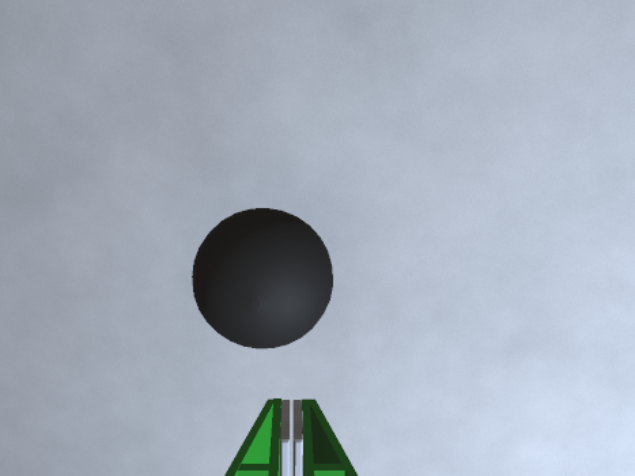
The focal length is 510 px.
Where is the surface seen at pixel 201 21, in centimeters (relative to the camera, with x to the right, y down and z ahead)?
(-5.5, -10.4, 24.6)

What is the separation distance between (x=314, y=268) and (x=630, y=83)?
0.583 feet

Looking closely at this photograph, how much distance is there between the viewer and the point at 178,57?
9.83 inches

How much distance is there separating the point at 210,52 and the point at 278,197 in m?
0.078

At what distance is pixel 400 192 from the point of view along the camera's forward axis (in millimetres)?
267

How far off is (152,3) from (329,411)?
0.236m

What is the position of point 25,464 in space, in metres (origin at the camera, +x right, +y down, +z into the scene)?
(-0.182, 0.141, 0.307)

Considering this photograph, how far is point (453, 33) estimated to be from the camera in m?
0.249

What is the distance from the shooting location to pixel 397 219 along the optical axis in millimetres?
271

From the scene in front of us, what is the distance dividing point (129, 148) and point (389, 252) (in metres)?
0.146

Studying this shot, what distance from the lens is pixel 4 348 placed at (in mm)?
288

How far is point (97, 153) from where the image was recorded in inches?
10.26

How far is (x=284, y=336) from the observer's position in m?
0.223

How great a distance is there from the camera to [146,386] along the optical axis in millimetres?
294
